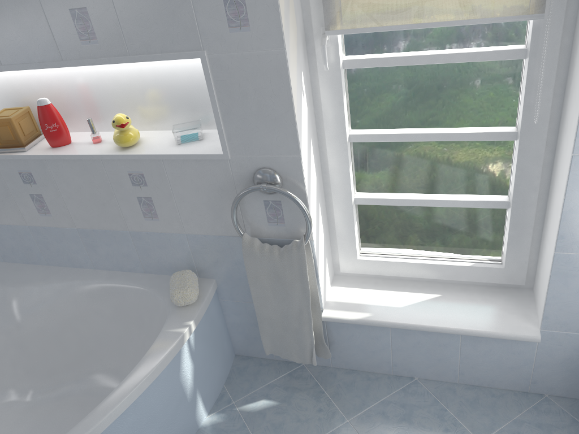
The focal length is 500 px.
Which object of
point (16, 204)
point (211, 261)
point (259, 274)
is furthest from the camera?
point (16, 204)

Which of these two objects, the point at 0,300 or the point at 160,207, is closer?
the point at 160,207

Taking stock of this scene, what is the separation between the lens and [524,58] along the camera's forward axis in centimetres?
143

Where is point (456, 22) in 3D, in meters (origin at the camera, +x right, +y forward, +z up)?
(0.46, 1.40, 0.54)

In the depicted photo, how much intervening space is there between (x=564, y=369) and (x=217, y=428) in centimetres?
130

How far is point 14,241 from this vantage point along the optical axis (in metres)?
2.23

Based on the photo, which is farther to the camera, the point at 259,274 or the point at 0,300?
the point at 0,300

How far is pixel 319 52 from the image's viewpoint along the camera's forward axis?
5.15 feet

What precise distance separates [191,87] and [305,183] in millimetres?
542

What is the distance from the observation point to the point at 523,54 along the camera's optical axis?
4.67ft

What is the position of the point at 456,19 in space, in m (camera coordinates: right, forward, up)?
(0.46, 1.40, 0.55)

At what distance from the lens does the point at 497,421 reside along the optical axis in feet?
5.95

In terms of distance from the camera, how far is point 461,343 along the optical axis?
72.5 inches

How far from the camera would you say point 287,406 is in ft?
6.53

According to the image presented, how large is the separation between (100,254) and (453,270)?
1436mm

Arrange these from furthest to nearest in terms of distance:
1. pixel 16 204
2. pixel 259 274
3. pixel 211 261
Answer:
pixel 16 204 > pixel 211 261 > pixel 259 274

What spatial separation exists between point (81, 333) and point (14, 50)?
1.17 meters

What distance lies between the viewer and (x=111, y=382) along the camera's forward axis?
7.09ft

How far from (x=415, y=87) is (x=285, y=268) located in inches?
29.2

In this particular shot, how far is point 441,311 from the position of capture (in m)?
1.84

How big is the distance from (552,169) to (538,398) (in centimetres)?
87

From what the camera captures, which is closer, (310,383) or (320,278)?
(320,278)

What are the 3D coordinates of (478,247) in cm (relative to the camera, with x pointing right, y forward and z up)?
(69, 183, -11)
